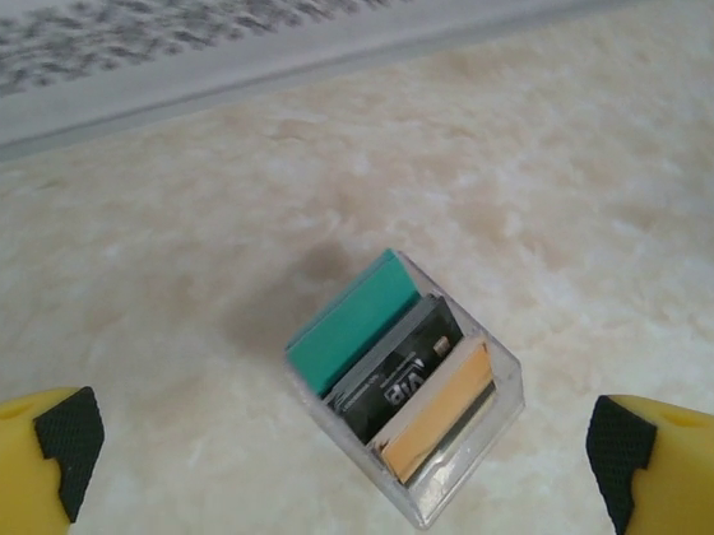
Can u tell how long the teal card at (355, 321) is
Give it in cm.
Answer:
9.0 cm
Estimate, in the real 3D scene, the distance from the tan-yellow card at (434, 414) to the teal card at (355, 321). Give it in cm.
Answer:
6.8 cm
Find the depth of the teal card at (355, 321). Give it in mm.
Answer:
294 mm
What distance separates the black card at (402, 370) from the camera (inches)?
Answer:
11.4 in
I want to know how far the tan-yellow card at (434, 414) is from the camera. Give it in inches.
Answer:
11.0 in
